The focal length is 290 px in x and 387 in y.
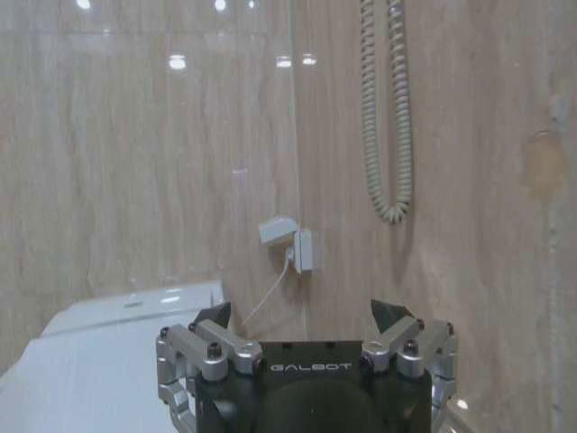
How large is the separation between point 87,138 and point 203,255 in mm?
441

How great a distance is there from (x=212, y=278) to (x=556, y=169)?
869mm

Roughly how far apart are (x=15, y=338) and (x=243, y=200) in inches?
28.57

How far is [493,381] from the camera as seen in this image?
0.798 feet

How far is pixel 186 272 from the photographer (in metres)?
0.915

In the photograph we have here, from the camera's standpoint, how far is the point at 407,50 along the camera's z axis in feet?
1.141

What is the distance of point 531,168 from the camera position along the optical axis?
20.6 centimetres

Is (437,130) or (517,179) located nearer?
(517,179)

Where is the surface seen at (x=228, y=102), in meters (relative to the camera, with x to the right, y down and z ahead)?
(-0.207, -0.293, 0.948)

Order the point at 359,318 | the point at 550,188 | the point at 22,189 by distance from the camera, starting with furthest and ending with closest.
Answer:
1. the point at 22,189
2. the point at 359,318
3. the point at 550,188

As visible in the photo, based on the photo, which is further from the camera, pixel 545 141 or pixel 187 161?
pixel 187 161

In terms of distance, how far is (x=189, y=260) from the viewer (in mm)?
918

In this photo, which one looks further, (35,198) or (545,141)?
(35,198)

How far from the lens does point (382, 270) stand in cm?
42.9

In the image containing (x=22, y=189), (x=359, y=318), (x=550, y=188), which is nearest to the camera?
(x=550, y=188)

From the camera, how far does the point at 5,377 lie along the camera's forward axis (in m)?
0.588

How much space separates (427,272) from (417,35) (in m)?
0.202

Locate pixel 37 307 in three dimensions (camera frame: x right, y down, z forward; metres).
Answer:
(-0.751, 0.189, 0.845)

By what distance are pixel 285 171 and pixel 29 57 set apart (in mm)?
808

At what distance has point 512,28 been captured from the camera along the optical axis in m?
0.216

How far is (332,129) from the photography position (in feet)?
2.069

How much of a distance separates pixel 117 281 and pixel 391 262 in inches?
32.74

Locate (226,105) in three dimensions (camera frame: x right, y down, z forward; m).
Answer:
(-0.212, -0.286, 0.946)
